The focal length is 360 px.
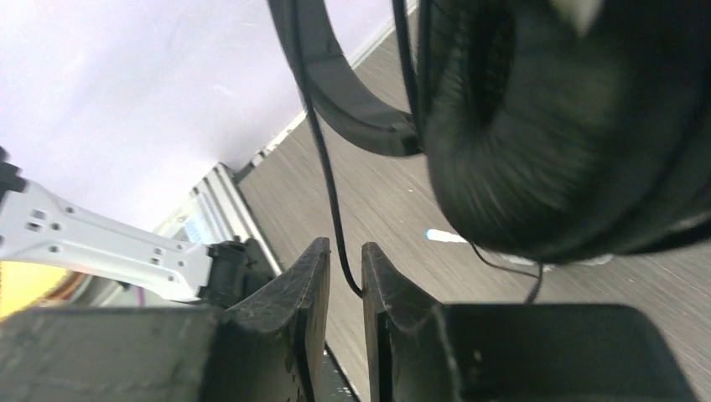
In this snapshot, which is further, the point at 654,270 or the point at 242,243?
the point at 242,243

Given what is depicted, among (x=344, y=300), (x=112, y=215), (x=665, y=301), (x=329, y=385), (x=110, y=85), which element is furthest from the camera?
(x=112, y=215)

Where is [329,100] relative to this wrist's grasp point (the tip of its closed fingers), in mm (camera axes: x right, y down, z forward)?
(-5, -56, -17)

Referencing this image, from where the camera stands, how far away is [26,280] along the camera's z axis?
734 mm

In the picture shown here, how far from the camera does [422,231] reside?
1.550ft

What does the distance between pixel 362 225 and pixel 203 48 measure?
0.386 m

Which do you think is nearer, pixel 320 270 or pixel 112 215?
pixel 320 270

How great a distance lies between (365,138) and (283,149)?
1.849 ft

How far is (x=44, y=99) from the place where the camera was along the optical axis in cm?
51.3

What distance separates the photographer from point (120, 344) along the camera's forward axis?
3.2 cm

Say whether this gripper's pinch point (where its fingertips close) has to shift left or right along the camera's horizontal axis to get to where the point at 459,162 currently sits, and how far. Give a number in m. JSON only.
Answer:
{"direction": "right", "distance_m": 0.024}

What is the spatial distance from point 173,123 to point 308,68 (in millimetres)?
581

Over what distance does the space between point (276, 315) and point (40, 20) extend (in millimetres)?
602

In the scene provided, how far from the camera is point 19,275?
73.0cm

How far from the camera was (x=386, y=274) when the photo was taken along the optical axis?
10.3cm

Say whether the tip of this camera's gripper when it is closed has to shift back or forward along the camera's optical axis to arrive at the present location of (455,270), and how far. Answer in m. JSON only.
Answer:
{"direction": "forward", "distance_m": 0.284}

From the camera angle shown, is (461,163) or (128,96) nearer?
(461,163)

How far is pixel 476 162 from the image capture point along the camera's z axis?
0.220 feet

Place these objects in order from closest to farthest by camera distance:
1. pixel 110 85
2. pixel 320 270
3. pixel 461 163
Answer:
pixel 461 163
pixel 320 270
pixel 110 85

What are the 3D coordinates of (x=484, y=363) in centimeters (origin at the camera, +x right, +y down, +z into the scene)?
(1.2, 1.4, 3.1)

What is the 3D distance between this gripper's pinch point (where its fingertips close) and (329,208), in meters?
0.411

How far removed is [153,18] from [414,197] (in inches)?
17.96

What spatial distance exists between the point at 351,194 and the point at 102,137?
1.375ft

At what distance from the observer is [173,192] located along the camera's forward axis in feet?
2.366

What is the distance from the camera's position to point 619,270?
356mm

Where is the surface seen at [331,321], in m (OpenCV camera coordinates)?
(-0.026, 0.155, 0.484)

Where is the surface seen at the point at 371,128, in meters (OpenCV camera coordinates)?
(0.006, -0.025, 0.117)
